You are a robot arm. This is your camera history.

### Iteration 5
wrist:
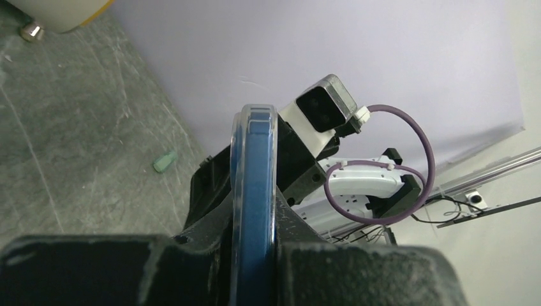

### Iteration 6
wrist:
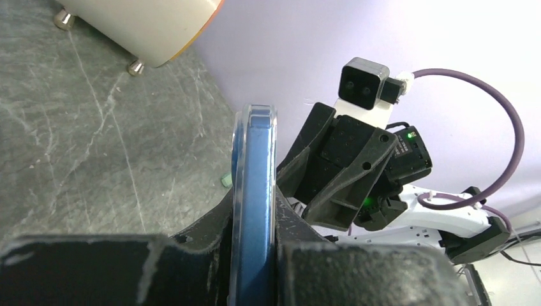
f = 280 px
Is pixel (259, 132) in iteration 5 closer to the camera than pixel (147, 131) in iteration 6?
yes
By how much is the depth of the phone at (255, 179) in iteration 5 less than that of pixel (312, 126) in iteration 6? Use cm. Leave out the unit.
19.0
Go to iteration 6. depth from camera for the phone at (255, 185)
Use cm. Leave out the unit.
7.2
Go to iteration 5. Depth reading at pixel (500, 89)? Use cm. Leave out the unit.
77.9
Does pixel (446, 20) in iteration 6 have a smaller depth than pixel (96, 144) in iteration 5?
no
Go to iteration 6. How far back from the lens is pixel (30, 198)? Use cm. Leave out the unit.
30.4
